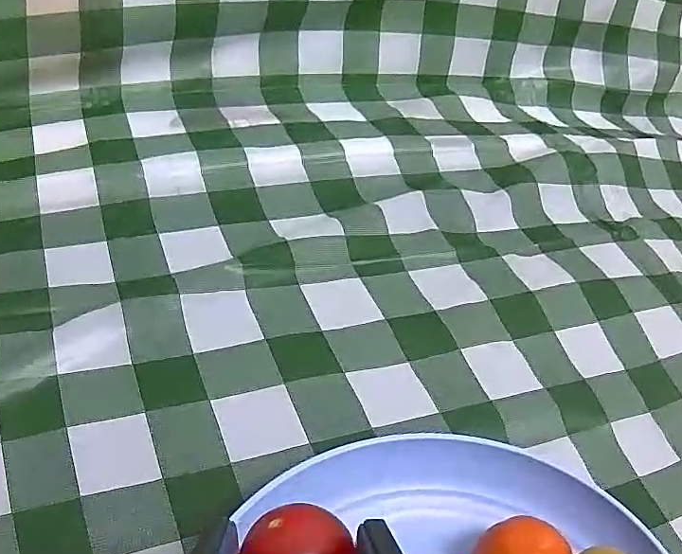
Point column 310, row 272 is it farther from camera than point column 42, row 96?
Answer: No.
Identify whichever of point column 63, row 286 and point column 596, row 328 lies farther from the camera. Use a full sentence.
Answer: Of the pair point column 63, row 286 and point column 596, row 328, the one farther out is point column 596, row 328.
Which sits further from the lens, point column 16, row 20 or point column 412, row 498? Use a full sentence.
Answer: Between point column 412, row 498 and point column 16, row 20, the more distant from the lens is point column 16, row 20.
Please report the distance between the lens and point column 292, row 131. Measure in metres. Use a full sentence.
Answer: Point column 292, row 131 sits 0.438 m from the camera.
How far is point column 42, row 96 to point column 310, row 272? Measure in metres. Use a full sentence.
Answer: The distance of point column 42, row 96 from point column 310, row 272 is about 0.215 m.
